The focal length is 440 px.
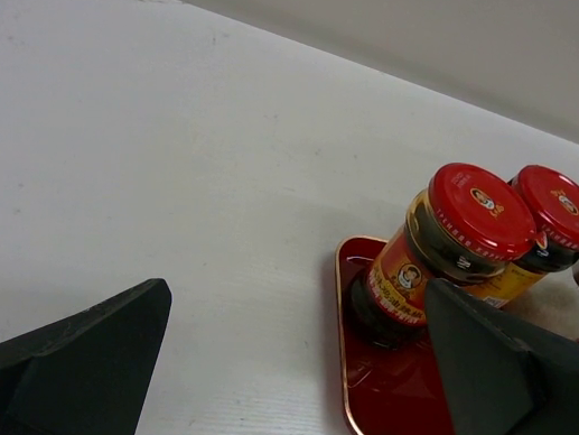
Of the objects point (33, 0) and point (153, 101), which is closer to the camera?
point (153, 101)

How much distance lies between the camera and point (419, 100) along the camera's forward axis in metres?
0.590

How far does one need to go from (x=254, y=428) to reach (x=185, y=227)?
0.156m

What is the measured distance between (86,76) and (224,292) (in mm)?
250

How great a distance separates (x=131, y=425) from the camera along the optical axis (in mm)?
119

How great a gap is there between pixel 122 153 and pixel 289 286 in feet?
0.577

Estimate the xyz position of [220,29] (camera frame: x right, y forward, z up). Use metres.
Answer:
(-0.083, 0.541, 0.226)

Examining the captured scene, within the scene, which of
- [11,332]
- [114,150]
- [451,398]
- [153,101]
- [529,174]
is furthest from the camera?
[153,101]

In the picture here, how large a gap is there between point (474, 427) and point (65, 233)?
11.22 inches

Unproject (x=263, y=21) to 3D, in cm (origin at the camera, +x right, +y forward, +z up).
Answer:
(-3.4, 59.9, 26.1)

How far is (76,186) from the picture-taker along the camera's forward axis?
0.331 meters

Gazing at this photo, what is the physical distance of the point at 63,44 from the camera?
43.2cm

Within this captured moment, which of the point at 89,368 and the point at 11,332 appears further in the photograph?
the point at 11,332

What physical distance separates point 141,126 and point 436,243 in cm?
27.9

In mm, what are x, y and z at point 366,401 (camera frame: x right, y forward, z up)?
(51, 281, -122)

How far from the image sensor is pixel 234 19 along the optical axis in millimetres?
577

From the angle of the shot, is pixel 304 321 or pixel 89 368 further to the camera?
pixel 304 321

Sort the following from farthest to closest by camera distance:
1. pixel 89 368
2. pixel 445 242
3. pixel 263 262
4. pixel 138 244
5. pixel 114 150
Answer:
1. pixel 114 150
2. pixel 263 262
3. pixel 138 244
4. pixel 445 242
5. pixel 89 368

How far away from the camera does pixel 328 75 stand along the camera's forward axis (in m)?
0.552

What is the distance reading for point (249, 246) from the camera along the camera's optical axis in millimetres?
344

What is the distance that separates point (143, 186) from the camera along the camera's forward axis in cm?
35.0

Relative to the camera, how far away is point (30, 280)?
0.902 ft

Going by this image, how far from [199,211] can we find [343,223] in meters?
0.127
